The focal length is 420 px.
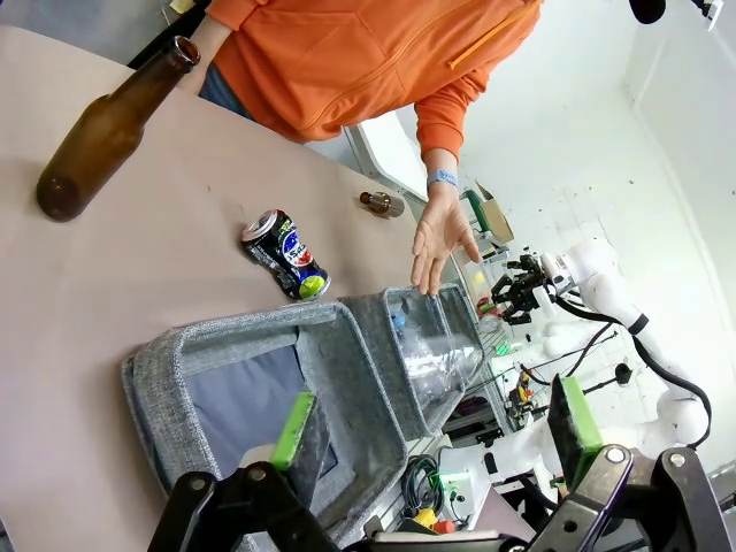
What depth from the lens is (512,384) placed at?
2.337m

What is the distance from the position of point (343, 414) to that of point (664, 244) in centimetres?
349.7

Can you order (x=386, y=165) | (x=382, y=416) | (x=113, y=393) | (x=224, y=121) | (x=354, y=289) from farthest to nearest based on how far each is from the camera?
(x=386, y=165) > (x=354, y=289) > (x=224, y=121) > (x=382, y=416) > (x=113, y=393)

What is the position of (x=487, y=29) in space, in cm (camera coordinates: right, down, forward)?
(20.9, -44.5, 62.1)

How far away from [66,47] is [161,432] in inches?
17.00

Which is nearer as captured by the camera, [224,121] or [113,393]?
[113,393]

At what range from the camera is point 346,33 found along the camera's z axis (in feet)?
1.877

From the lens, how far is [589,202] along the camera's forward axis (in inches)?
129.29

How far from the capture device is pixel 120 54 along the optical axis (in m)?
1.441

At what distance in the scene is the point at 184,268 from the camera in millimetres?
414

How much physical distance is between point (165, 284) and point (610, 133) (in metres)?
3.942

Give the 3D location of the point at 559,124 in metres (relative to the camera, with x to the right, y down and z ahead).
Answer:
(1.787, -1.470, 3.431)

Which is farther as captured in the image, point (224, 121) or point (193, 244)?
point (224, 121)

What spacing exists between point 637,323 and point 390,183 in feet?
2.987

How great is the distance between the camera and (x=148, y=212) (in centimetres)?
39.4

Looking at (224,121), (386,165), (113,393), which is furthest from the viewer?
(386,165)

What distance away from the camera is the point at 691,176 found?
2631 mm

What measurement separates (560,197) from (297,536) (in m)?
3.851

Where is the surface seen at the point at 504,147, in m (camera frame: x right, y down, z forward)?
(1.294, -1.278, 3.689)

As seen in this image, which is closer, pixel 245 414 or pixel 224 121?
pixel 245 414

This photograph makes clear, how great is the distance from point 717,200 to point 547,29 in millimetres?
1860

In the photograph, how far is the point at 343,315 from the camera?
513 millimetres

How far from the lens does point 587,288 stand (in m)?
0.859
